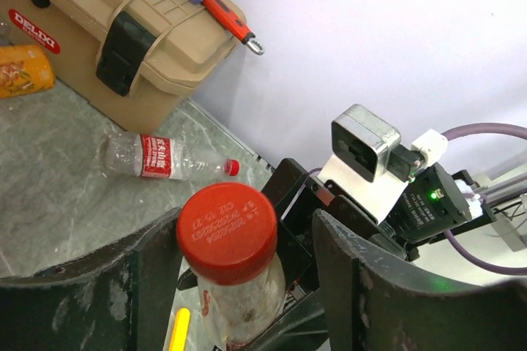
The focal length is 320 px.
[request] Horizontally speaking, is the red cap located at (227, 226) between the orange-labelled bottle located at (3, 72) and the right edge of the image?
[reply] yes
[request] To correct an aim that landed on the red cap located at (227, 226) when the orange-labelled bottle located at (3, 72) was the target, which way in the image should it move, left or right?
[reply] left
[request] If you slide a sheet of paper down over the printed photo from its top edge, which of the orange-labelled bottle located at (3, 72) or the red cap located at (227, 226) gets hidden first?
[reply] the orange-labelled bottle
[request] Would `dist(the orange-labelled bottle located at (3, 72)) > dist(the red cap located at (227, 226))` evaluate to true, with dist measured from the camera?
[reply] yes
